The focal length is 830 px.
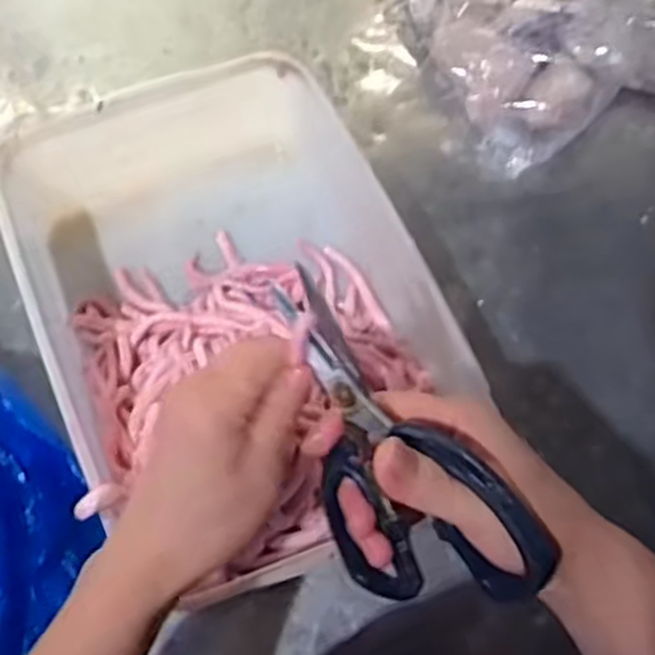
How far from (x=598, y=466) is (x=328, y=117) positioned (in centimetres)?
33.0

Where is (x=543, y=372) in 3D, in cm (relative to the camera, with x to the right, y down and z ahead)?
(16.9, 3.5, 65.3)

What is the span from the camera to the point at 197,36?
0.789m

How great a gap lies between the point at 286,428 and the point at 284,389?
0.017 m

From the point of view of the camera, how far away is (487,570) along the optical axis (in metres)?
0.347

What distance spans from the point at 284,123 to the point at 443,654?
42.8cm

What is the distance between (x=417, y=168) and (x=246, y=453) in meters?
0.436

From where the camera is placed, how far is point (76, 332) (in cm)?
64.0

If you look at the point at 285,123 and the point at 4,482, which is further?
the point at 285,123

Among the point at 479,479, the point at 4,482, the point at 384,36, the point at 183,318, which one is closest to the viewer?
the point at 479,479

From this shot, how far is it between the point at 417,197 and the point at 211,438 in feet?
1.359

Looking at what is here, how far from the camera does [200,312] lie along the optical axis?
0.641 metres

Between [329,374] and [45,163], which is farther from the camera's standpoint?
[45,163]

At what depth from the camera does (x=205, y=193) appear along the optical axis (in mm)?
704

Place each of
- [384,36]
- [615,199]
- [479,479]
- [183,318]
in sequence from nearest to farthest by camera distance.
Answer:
[479,479] < [183,318] < [615,199] < [384,36]

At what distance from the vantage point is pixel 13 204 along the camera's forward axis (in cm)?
60.2

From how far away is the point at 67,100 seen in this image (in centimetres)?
74.6

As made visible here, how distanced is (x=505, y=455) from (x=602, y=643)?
9.5 cm

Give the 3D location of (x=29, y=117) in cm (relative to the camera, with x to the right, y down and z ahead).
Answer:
(-26.8, -18.9, 73.9)

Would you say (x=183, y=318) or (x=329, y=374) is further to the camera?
(x=183, y=318)

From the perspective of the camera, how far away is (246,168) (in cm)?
70.2

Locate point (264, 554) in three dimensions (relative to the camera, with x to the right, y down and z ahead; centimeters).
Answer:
(-4.0, 14.2, 51.4)

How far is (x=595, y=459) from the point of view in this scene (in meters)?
0.627
